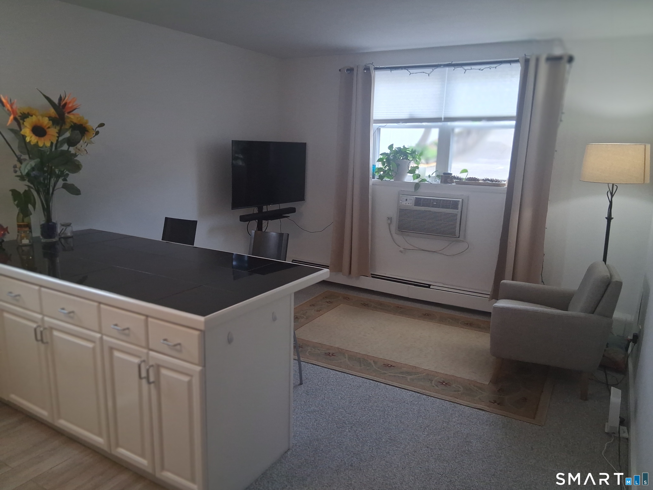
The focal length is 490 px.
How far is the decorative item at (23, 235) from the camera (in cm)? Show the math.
Edge pixels: (24, 222), (24, 245)
Actual span ≈ 13.8 cm
Span in pixels = 245 − 222 = 23 px
Depth = focal length × actual span ÷ span in pixels = 490 × 13.8 ÷ 23 = 294.0 cm
